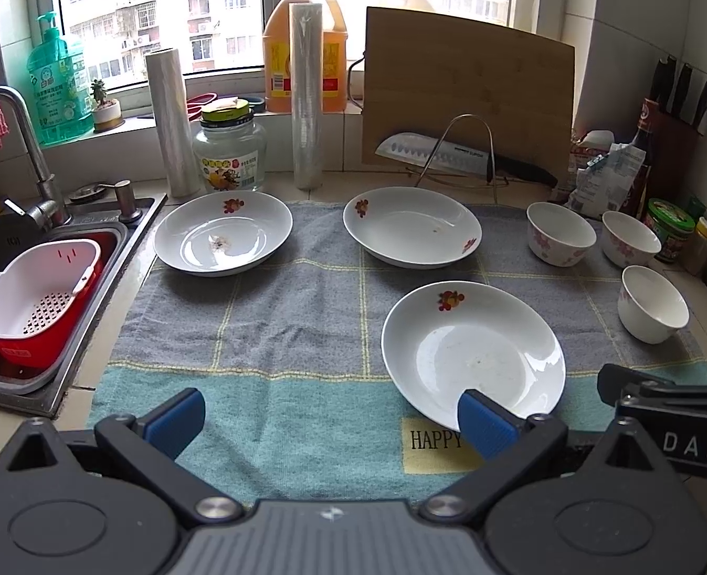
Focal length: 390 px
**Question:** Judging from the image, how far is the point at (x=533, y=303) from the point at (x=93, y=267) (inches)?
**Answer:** 22.1 inches

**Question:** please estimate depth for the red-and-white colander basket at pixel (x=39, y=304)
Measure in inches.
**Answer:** 18.8 inches

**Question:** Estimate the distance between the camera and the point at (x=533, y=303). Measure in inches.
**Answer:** 17.2 inches

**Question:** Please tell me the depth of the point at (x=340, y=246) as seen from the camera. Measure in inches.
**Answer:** 19.7 inches

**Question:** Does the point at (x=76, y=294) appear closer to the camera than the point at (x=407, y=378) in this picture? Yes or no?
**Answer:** no

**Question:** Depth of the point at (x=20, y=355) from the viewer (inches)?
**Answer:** 14.0 inches

